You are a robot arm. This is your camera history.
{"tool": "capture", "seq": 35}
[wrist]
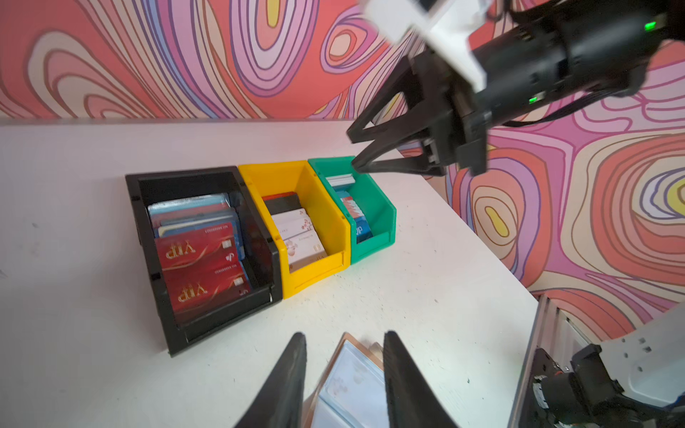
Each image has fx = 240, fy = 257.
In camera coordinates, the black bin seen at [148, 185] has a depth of 11 inches.
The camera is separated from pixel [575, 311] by 24 inches.
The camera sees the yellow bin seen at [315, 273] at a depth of 13 inches.
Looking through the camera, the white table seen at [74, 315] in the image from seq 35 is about 9 inches away.
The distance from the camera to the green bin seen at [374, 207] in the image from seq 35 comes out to 19 inches.
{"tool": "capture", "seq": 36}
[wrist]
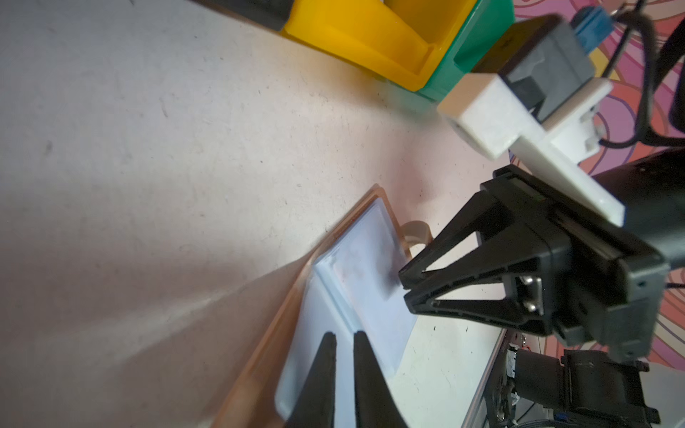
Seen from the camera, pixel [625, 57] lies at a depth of 17 inches.
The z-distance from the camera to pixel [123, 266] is 3 inches.
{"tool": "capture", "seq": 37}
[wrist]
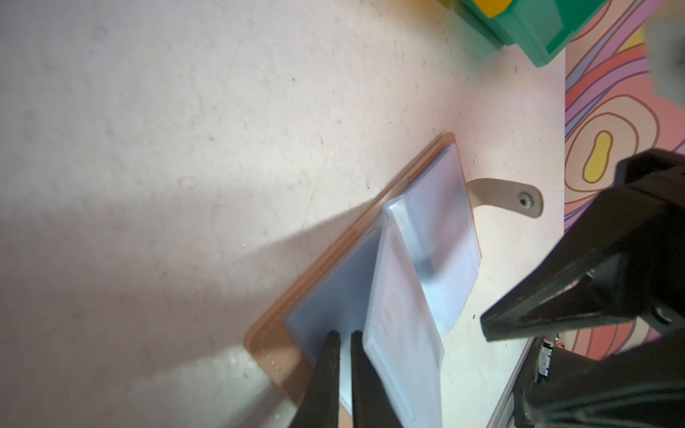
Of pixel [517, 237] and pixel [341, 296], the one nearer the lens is pixel [341, 296].
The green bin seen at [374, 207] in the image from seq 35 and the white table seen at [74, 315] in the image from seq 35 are 17 inches apart.
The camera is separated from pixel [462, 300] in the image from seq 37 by 7 inches.
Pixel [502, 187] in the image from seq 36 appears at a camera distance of 6 inches.
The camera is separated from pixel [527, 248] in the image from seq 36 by 5 inches.
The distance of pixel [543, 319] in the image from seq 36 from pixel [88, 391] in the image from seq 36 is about 8 inches.
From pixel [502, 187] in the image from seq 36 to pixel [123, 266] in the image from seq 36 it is 8 inches.
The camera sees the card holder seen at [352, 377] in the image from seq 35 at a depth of 12 inches.
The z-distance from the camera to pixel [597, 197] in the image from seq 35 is 21 inches.
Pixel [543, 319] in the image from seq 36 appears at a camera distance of 6 inches.
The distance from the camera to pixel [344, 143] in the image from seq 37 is 4 inches.
